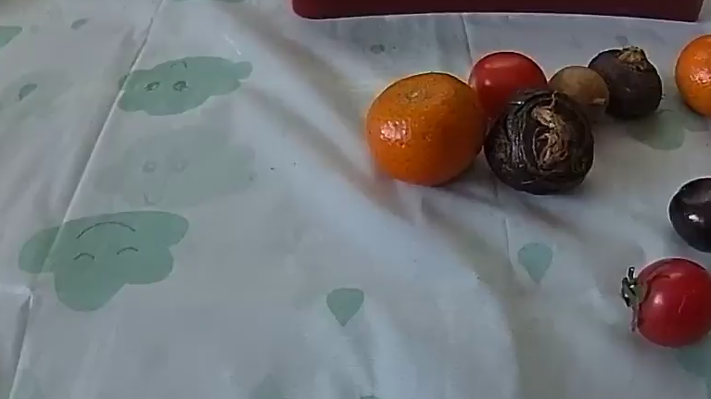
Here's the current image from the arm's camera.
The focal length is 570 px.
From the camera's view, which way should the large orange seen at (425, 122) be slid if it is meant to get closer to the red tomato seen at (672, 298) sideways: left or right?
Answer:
right
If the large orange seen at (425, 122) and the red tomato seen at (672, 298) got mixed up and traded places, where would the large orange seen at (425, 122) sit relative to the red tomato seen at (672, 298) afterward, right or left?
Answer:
right
